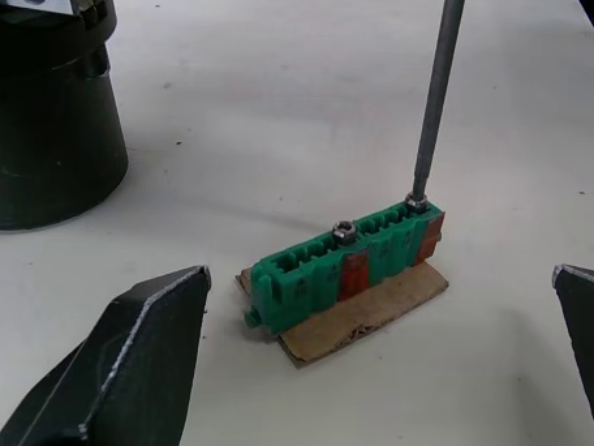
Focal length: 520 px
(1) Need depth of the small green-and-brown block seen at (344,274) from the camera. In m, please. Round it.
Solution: 0.11 m
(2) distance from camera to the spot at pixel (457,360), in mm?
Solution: 107 mm
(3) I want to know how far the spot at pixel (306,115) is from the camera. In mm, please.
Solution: 177 mm
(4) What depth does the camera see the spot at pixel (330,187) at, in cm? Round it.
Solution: 15 cm
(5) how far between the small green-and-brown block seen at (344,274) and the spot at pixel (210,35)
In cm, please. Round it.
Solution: 15 cm
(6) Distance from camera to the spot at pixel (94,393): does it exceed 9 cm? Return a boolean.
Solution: false
